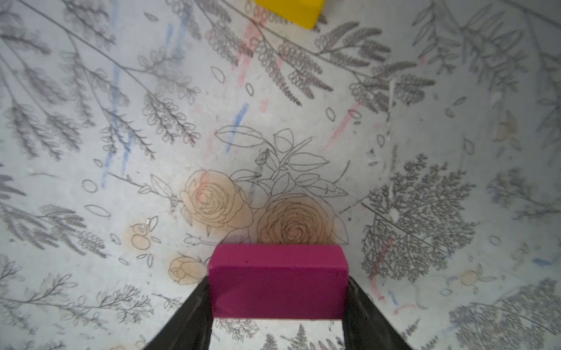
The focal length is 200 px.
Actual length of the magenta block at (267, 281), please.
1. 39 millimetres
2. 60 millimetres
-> 2.
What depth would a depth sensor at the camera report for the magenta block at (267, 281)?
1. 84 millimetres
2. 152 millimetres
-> 1.
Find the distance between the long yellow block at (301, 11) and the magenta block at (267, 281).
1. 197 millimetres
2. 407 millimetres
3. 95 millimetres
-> 3.
